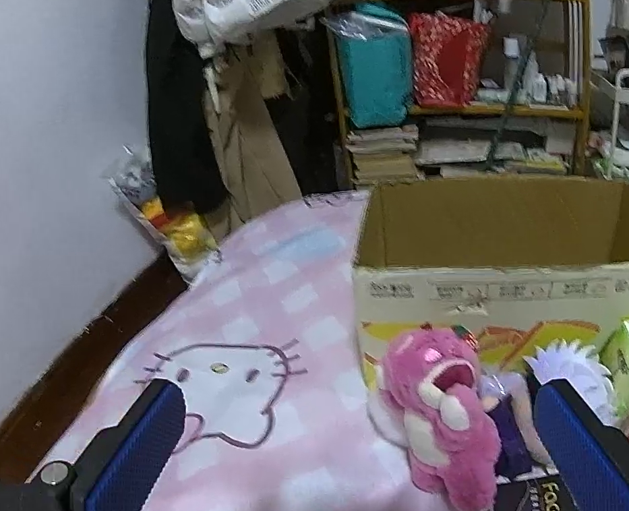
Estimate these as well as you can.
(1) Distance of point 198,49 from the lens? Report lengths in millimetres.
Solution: Looking through the camera, point 198,49 is about 932 mm away.
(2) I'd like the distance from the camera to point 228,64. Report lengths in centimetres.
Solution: From the lens, point 228,64 is about 98.1 cm away.
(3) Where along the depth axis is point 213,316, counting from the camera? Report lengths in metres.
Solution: From where the picture was taken, point 213,316 is about 0.442 m away.
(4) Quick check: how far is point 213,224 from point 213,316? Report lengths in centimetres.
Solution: The direct distance between point 213,224 and point 213,316 works out to 77.0 cm.
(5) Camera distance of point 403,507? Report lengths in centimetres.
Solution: Looking through the camera, point 403,507 is about 22.5 cm away.
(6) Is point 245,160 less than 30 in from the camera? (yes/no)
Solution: No
